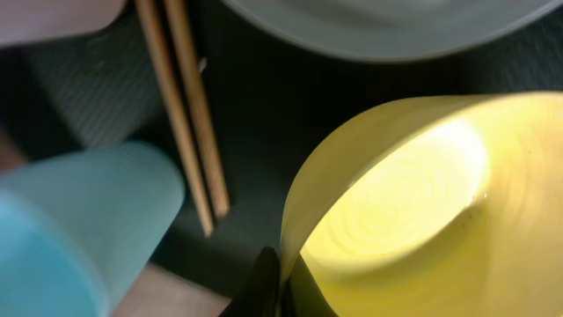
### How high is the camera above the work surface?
0.148 meters

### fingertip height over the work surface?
0.074 meters

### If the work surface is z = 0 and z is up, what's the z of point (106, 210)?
0.062 meters

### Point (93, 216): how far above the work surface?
0.070 meters

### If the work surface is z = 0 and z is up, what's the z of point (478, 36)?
0.015 meters

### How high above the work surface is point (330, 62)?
0.000 meters

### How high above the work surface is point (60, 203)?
0.074 meters

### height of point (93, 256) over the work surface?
0.081 meters

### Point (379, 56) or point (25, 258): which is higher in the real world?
Point (25, 258)

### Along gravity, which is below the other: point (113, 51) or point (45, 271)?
Point (113, 51)

